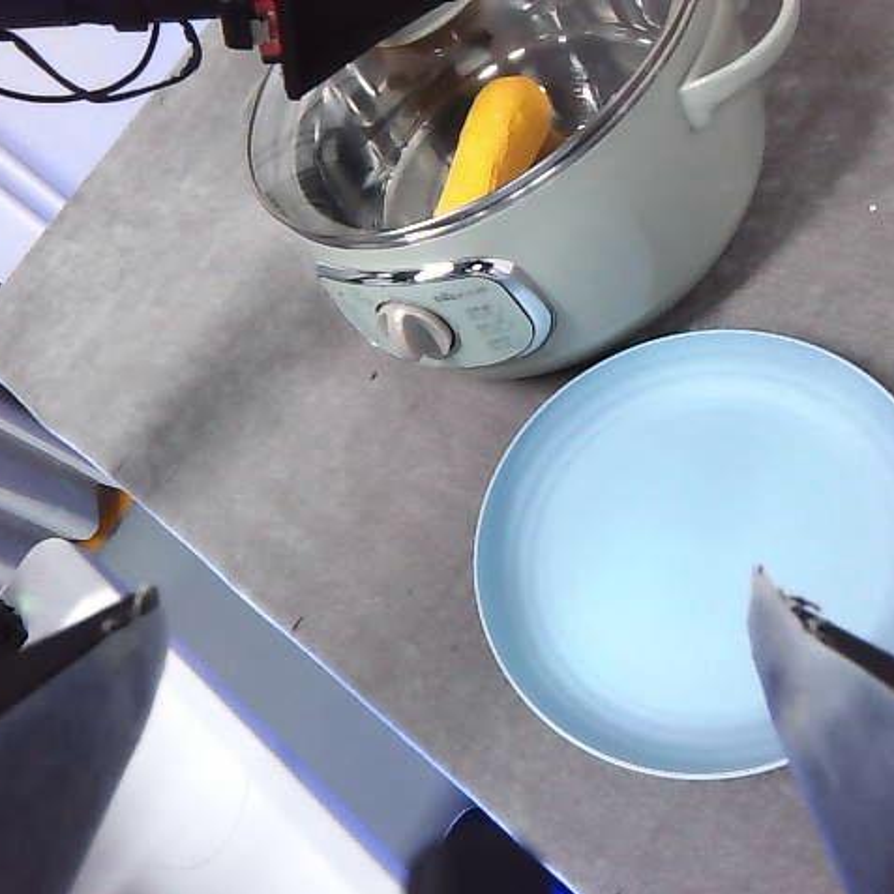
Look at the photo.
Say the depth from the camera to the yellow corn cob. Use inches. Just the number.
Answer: 17.4
